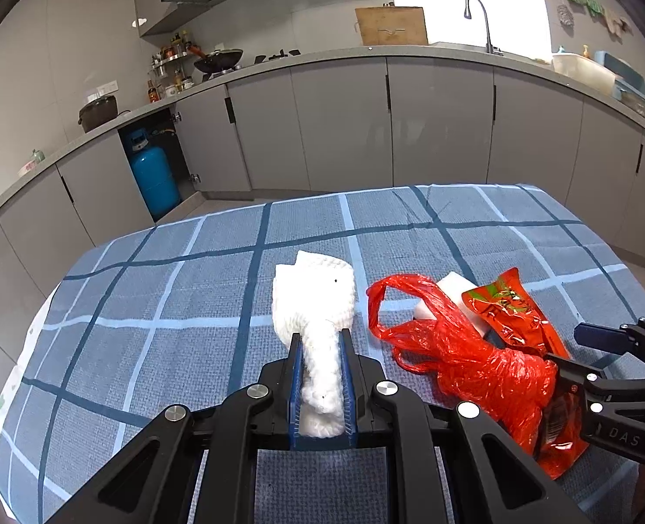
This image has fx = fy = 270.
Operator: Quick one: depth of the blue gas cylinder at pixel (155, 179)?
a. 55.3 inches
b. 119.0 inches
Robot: a
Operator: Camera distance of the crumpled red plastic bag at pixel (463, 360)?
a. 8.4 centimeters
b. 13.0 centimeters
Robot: b
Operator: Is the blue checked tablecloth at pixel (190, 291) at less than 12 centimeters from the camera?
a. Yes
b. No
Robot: b
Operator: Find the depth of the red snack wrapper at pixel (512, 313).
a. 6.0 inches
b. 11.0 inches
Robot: a
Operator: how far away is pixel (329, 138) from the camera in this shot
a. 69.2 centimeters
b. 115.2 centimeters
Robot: b
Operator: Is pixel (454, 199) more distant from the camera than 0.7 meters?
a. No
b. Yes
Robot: a
